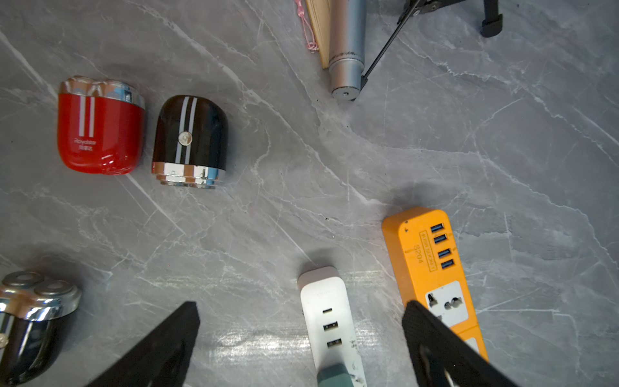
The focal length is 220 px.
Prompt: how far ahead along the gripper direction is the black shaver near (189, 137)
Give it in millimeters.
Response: 108 millimeters from the fingertips.

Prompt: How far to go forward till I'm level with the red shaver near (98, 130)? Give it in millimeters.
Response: Around 104 millimeters to go.

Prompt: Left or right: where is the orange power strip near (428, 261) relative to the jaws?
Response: I'd say right.

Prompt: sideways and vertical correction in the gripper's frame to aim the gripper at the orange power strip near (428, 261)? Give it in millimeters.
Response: The gripper should go 111 millimeters right and 49 millimeters down.

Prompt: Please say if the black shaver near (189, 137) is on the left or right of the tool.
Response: Left!

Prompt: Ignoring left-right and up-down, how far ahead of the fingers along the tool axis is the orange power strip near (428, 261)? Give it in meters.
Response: 0.081 meters forward.

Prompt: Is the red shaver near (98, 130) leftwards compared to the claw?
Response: yes

